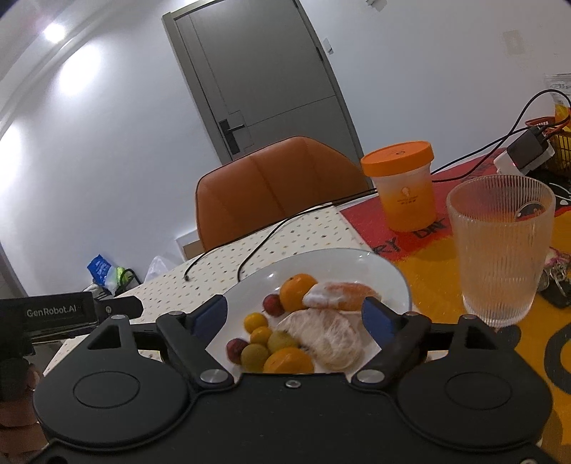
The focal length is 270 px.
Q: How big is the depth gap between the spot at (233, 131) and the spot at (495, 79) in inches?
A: Roughly 45.1 inches.
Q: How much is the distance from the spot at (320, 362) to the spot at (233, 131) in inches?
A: Roughly 64.6 inches.
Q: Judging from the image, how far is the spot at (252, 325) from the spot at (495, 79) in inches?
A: Roughly 30.0 inches.
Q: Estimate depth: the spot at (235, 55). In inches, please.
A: Roughly 55.5 inches.
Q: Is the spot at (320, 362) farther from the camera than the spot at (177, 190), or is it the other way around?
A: The spot at (177, 190).
